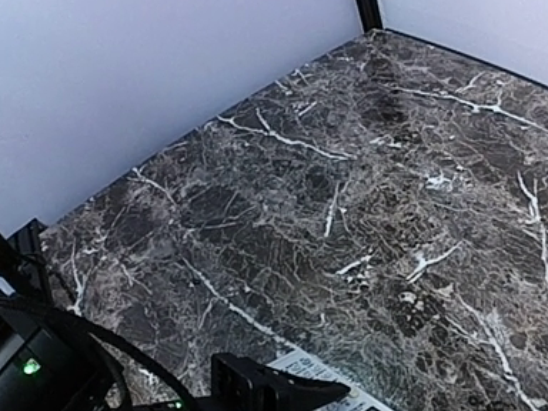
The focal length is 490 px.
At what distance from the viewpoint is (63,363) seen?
0.236 m

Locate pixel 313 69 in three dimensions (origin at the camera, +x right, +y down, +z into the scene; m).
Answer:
(0.065, -0.236, 0.822)

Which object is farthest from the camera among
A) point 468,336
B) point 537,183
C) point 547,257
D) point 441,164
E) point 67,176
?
point 67,176

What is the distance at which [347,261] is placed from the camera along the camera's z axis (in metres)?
0.490

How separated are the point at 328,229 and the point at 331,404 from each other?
8.74 inches

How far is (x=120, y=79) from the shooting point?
74.1 centimetres

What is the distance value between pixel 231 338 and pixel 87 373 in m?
0.236

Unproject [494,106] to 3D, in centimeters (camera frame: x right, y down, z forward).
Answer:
(29.2, -13.8, 60.2)

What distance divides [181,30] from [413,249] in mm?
522

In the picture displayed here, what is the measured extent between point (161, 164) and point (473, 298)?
0.513m

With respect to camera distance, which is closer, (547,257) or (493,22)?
(547,257)

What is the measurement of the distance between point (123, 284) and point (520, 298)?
44.6 centimetres

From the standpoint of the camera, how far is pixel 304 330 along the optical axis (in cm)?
44.6

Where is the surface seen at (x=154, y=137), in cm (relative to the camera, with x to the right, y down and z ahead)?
(-20.3, -11.7, 81.5)

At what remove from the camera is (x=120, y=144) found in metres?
0.789

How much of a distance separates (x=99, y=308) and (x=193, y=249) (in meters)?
0.138

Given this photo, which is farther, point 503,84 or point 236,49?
point 236,49

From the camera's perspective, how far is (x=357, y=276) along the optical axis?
0.472 m

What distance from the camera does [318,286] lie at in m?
0.480

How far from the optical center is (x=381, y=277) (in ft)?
1.517

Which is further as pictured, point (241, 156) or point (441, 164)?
point (241, 156)

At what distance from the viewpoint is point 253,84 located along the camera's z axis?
868mm

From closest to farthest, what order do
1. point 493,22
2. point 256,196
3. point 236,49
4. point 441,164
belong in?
point 441,164 < point 256,196 < point 493,22 < point 236,49
